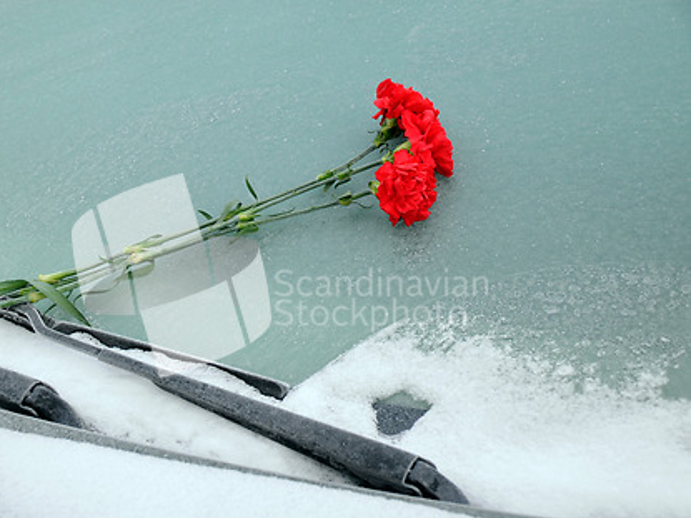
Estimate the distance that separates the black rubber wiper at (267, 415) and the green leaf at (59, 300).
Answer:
28 cm
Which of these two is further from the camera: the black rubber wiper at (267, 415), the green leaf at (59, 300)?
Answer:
the green leaf
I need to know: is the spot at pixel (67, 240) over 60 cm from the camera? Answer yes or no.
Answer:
yes
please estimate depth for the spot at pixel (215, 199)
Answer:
128 cm
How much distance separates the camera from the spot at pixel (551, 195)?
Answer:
119 cm
